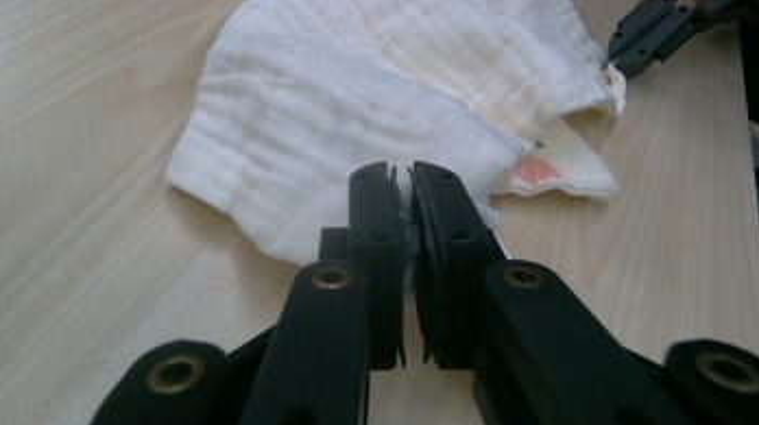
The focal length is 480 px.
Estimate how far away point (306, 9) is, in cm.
18.1
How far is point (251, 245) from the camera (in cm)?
14.9
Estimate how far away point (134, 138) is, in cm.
16.3
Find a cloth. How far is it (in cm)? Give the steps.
Pixel: (389, 44)
Edge pixels: (208, 60), (595, 158)
Apparent size = √((595 - 208)² + (158 - 60)²) = 399 px
Physical size ≈ 15.8 cm
Depth = focal length × physical size / apparent size = 480 × 15.8 / 399 = 19.0 cm
